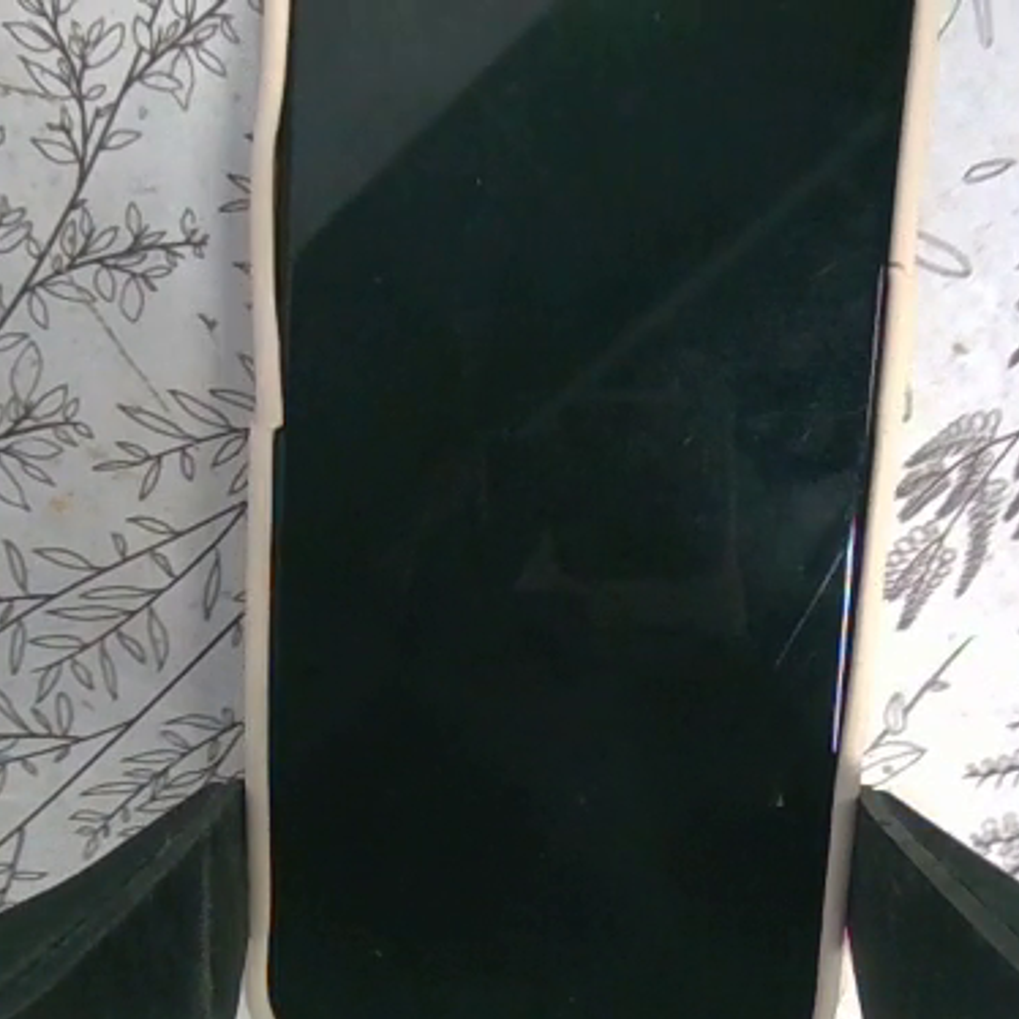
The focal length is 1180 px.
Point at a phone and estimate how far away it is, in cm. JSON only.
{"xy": [581, 211], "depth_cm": 13.6}
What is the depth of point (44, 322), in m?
0.143
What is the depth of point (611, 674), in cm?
14.5
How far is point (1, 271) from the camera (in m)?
0.141
